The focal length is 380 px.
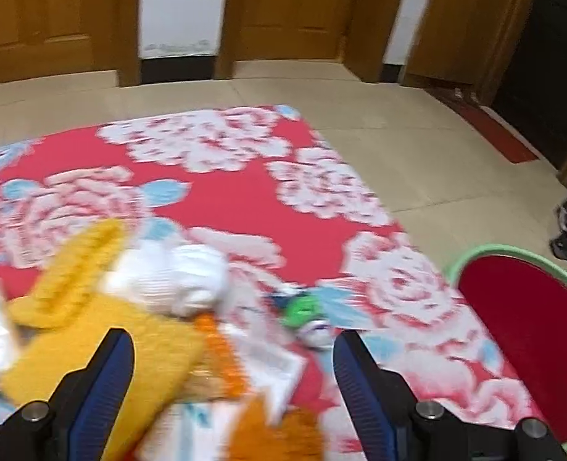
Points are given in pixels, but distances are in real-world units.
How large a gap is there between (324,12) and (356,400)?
2.263m

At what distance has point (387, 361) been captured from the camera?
225 millimetres

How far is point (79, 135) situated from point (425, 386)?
36.4cm

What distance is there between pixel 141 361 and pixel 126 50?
161.3cm

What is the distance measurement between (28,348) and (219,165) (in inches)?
8.89

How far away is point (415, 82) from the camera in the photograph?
2.194 meters

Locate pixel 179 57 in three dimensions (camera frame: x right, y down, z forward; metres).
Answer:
(-0.448, -0.781, 1.527)

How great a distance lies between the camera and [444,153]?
166.5 centimetres

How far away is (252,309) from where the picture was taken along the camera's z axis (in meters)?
0.233

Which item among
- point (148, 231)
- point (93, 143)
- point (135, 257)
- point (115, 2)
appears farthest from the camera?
point (115, 2)

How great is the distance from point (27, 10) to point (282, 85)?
51.10 inches

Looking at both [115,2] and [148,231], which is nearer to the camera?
[148,231]

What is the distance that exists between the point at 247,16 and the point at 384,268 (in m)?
1.853

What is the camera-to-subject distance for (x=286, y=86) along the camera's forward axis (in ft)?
5.821

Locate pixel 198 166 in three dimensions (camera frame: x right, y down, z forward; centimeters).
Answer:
(-7.4, -5.6, 32.2)

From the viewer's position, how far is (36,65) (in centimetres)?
140.9

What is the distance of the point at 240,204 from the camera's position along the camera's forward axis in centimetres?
29.8

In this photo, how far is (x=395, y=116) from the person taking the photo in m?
1.816

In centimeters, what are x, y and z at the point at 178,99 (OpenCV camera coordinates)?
(-43.3, -55.7, 149.5)

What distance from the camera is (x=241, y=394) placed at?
0.164 meters

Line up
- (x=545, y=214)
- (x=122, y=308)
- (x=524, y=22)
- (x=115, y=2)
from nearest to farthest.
(x=122, y=308)
(x=115, y=2)
(x=545, y=214)
(x=524, y=22)

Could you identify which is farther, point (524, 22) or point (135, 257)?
point (524, 22)

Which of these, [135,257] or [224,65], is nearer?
[135,257]
